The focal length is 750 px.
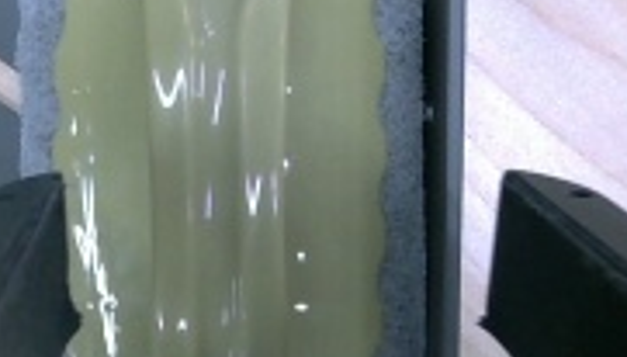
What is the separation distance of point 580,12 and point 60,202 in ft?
0.434

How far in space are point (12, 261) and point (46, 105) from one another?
7.2 cm

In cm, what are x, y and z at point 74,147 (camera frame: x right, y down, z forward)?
(-4.5, -0.6, 13.6)

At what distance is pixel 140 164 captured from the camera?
0.132 metres

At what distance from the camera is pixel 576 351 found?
8.8 centimetres

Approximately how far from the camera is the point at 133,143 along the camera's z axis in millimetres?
133

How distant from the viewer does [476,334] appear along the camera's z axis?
184mm

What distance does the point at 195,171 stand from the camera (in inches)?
5.05

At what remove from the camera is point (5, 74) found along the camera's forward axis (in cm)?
16.4

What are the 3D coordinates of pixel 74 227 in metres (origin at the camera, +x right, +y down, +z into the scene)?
(-0.045, 0.009, 0.135)

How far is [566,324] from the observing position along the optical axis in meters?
0.090

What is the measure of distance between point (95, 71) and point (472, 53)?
8.7cm

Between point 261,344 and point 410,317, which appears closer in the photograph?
point 261,344

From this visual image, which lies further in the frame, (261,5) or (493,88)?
(493,88)

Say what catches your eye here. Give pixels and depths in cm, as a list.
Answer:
- tray wall [441,112]: 14.0 cm

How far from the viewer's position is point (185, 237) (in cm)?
12.9

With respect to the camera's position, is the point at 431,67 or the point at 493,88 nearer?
the point at 431,67

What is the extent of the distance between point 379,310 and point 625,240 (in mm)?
69
